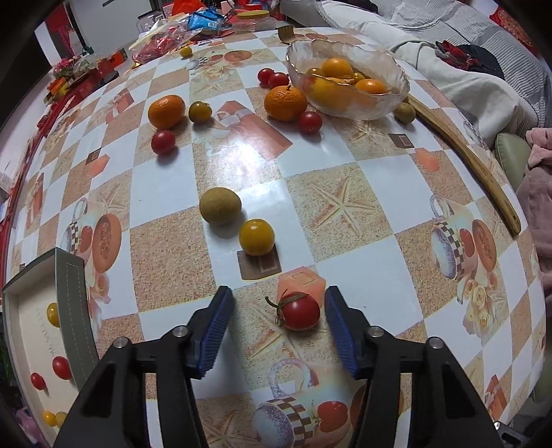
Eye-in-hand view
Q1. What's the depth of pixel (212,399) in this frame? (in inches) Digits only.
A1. 4.0

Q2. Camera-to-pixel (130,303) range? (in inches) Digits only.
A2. 4.8

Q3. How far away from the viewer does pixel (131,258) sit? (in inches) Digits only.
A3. 5.3

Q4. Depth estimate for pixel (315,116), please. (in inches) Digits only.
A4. 6.1

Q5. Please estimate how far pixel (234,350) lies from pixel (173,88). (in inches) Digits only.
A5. 11.9

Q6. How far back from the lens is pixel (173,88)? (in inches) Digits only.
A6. 8.1

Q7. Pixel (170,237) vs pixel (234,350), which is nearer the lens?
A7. pixel (234,350)

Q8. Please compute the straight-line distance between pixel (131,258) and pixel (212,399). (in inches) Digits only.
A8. 4.6

